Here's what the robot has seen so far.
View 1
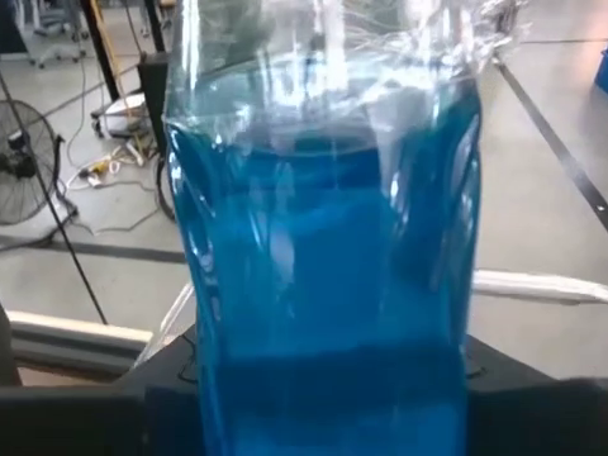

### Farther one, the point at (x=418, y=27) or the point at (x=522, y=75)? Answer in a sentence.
Of the point at (x=418, y=27) and the point at (x=522, y=75), the more distant from the viewpoint is the point at (x=522, y=75).

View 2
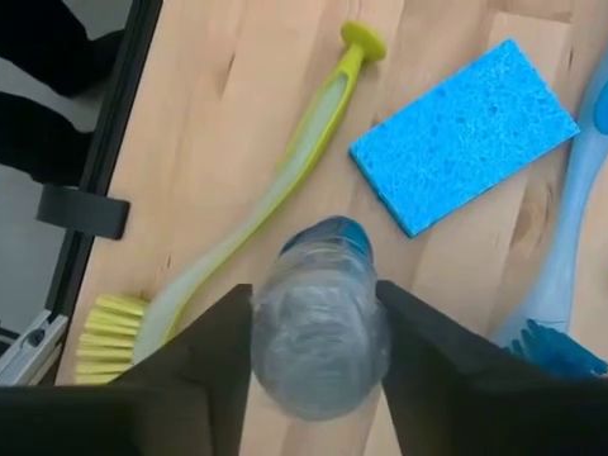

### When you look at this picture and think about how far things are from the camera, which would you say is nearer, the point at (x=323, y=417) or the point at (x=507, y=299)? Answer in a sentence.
Of the two, the point at (x=323, y=417) and the point at (x=507, y=299), the one nearest the camera is the point at (x=323, y=417).

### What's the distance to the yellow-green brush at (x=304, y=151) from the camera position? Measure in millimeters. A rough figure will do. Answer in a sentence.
From the viewpoint of this photo, the yellow-green brush at (x=304, y=151) is 229 millimeters away.

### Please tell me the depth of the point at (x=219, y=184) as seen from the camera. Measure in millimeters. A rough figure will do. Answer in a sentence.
The image puts the point at (x=219, y=184) at a depth of 249 millimeters.

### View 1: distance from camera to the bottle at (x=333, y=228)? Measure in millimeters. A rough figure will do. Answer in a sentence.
Seen from the camera, the bottle at (x=333, y=228) lies at a depth of 62 millimeters.

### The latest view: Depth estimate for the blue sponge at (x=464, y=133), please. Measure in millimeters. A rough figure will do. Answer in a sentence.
The camera is separated from the blue sponge at (x=464, y=133) by 228 millimeters.

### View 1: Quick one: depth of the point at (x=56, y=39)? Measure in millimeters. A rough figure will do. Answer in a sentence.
Looking through the camera, the point at (x=56, y=39) is about 4539 millimeters away.

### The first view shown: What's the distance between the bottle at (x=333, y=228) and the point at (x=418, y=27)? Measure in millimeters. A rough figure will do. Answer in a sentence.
The estimated distance from the point at (x=418, y=27) to the bottle at (x=333, y=228) is 38 millimeters.

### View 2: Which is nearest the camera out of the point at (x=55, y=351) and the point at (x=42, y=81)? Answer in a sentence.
Of the point at (x=55, y=351) and the point at (x=42, y=81), the lower depth value goes to the point at (x=55, y=351).

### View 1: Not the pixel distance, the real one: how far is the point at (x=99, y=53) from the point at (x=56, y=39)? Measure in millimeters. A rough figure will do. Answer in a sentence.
The real-world distance between the point at (x=99, y=53) and the point at (x=56, y=39) is approximately 2492 millimeters.

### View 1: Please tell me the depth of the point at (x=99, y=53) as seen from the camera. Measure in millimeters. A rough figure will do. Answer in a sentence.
The distance between the lens and the point at (x=99, y=53) is 2762 millimeters.

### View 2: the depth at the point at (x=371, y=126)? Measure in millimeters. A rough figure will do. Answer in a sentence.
The distance from the camera to the point at (x=371, y=126) is 245 millimeters.

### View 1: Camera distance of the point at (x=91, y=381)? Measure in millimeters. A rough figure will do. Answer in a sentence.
Judging by eye, the point at (x=91, y=381) is 228 millimeters from the camera.

